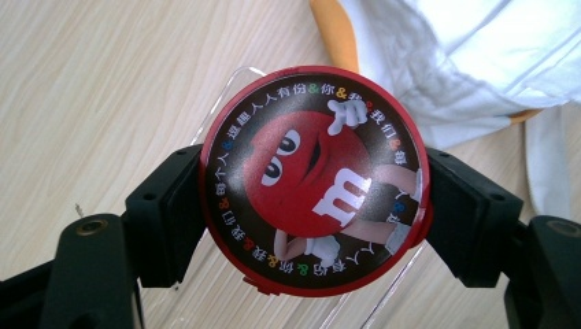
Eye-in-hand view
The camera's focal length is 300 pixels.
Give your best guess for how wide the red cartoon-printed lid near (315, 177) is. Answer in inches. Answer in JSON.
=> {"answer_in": 2.4}
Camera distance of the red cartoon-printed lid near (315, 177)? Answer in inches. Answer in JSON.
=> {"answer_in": 3.1}
